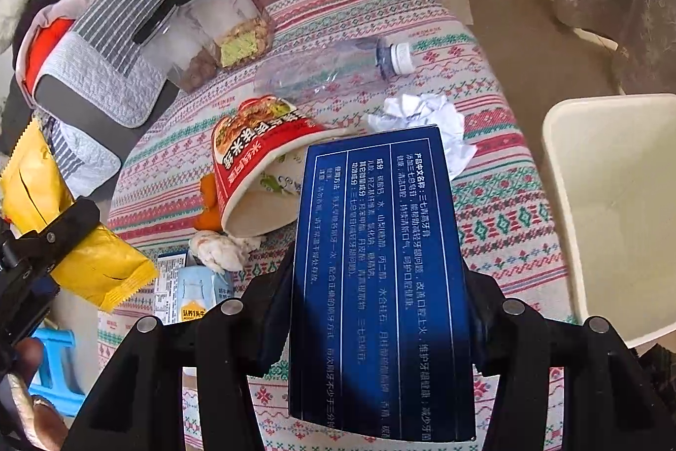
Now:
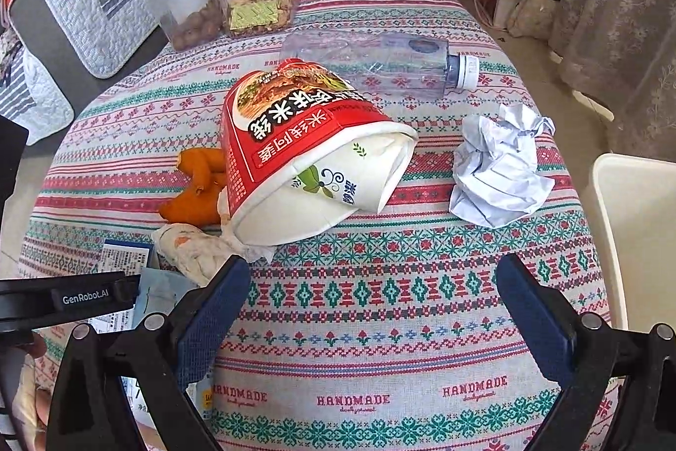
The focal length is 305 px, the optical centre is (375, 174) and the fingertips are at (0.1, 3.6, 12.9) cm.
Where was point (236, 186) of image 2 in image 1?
[220, 202]
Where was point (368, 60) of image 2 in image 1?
[328, 67]
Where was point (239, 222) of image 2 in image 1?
[226, 225]
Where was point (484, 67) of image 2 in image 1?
[432, 43]
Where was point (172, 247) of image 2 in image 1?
[196, 248]
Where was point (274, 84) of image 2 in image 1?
[233, 126]
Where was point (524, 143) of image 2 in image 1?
[446, 116]
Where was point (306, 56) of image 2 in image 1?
[280, 78]
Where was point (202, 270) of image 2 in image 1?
[214, 260]
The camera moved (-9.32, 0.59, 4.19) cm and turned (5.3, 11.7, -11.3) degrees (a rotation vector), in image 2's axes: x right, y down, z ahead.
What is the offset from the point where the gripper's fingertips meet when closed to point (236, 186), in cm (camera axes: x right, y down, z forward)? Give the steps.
Match in image 1: (220, 202)
Lens distortion: too large to triangulate
Depth ≈ 14.0 cm
Right of the camera ≈ -6.9 cm
Down from the camera ≈ 0.6 cm
From the fingertips = (right, down, depth) − fingertips = (-6.9, 0.6, 14.0) − (0.1, 3.6, 12.9) = (-7.0, -3.0, 1.1) cm
Between the fingers? no
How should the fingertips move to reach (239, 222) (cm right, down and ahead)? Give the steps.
Match in image 1: (226, 225)
Lens distortion: too large to triangulate
Depth ≈ 13.4 cm
Right of the camera ≈ -6.5 cm
Down from the camera ≈ 2.3 cm
From the fingertips = (right, down, depth) − fingertips = (-6.5, 2.3, 13.4) − (0.1, 3.6, 12.9) = (-6.6, -1.3, 0.5) cm
Between the fingers? no
